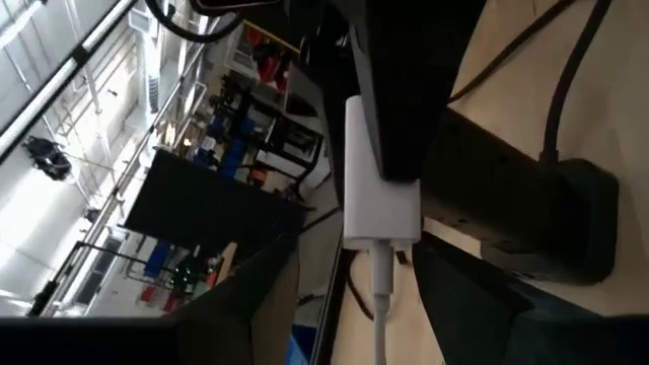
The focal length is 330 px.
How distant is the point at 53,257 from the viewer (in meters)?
4.057

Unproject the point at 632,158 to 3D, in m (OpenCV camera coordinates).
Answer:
(0.189, -0.017, 0.202)

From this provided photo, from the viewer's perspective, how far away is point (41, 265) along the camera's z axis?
3.879m

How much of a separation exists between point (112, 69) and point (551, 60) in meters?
4.971

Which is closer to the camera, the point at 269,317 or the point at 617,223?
the point at 269,317

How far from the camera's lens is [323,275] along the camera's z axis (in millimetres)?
2570

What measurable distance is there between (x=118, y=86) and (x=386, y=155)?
5.210 m

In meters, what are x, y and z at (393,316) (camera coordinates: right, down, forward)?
(0.071, 0.139, 0.348)

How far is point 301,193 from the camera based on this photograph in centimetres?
389.6

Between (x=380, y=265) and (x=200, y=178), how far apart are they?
3154mm

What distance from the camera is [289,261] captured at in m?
0.080

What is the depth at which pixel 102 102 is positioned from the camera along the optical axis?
13.435ft

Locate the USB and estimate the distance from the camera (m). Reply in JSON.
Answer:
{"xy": [378, 279], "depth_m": 0.096}

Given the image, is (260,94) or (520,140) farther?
(260,94)

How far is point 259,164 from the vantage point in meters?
3.503

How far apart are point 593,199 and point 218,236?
9.834ft

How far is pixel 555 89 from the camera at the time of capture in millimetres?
273

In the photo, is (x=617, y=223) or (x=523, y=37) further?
(x=523, y=37)
